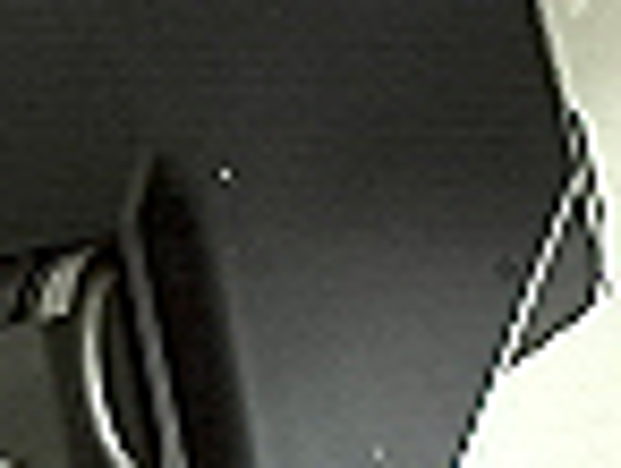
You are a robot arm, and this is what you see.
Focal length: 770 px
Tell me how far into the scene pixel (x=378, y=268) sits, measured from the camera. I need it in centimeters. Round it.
roughly 40 cm
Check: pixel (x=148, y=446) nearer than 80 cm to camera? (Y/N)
Y
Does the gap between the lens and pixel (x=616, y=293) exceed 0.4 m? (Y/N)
Y
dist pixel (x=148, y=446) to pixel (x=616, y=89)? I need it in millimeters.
roughly 505 mm
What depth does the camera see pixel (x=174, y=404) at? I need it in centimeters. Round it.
roughly 38 cm
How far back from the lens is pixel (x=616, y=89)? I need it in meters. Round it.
roughly 0.67 m
